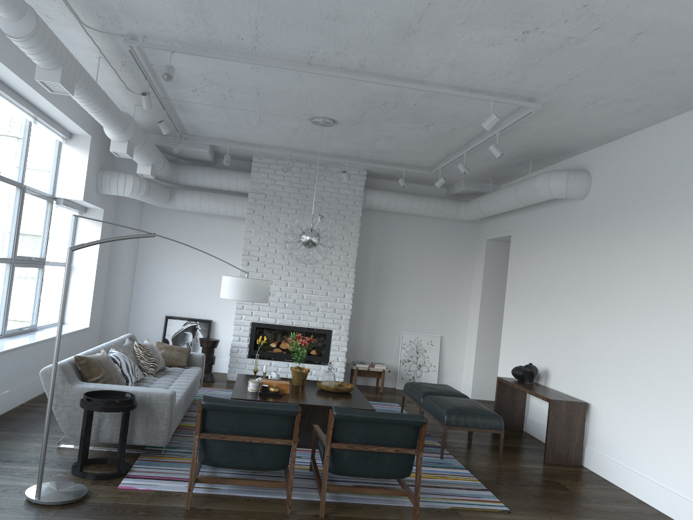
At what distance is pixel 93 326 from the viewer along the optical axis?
8165 millimetres

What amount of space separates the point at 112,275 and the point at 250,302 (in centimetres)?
203

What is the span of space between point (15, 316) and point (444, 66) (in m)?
31.8

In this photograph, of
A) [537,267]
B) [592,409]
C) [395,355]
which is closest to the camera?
[592,409]

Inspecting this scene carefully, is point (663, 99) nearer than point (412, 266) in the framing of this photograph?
Yes

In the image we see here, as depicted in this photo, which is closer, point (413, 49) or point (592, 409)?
point (413, 49)

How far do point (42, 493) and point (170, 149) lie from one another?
17.9 ft

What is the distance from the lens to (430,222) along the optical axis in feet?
31.3

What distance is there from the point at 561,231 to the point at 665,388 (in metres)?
2.45

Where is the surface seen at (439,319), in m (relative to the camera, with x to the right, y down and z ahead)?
(1.47, 0.95, 9.50)

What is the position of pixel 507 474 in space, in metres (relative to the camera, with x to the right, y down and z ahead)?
(1.42, 1.88, 5.28)

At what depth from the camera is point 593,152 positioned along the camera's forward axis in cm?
635

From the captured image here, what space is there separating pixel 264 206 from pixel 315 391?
134 inches

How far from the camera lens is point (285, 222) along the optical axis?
863 cm

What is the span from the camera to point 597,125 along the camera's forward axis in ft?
18.3

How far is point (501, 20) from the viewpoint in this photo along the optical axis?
3.71 m

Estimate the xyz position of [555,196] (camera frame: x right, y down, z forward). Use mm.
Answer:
(2260, -692, 6497)

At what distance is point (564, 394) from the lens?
6249 mm

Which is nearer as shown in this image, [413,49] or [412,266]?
[413,49]

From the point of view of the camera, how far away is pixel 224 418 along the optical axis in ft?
12.7

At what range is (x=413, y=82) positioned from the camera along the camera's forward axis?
4.96 m

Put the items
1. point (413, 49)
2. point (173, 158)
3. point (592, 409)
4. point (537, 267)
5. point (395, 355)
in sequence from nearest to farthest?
point (413, 49) < point (592, 409) < point (537, 267) < point (173, 158) < point (395, 355)

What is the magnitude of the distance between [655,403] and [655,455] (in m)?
0.41
